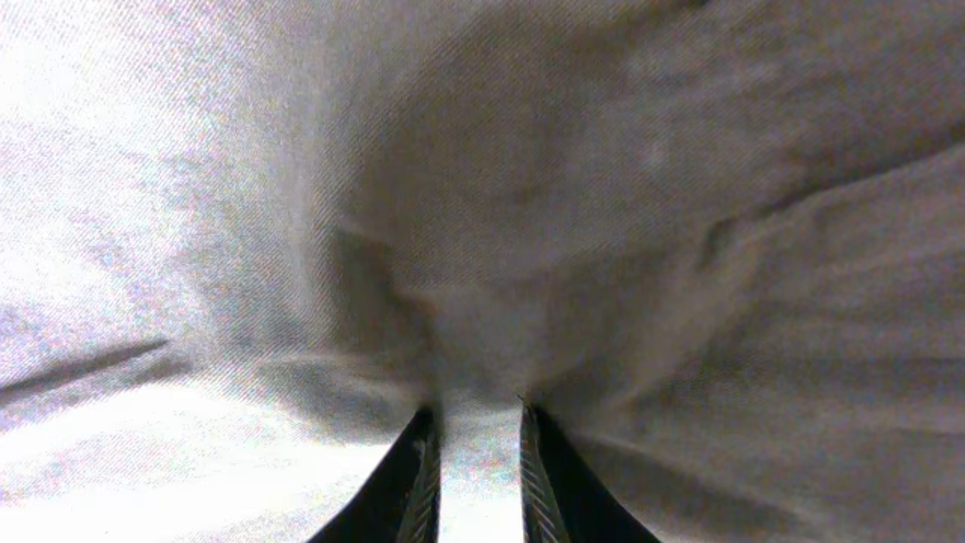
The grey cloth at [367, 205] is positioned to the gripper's left.
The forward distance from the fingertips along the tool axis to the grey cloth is 0.8 centimeters.
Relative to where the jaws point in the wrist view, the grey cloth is 4.6 centimeters up.
